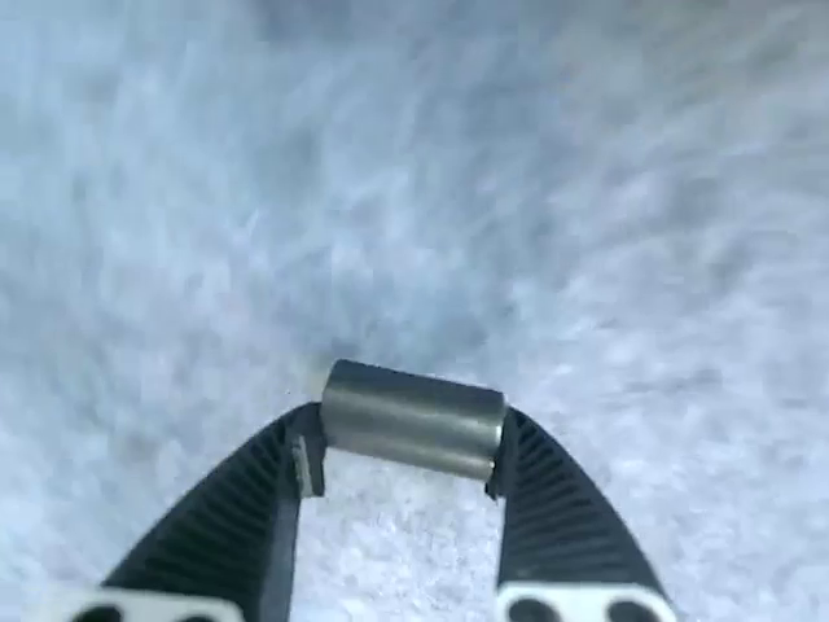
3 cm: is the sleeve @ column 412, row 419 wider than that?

no

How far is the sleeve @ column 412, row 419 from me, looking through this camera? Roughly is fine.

~11 cm

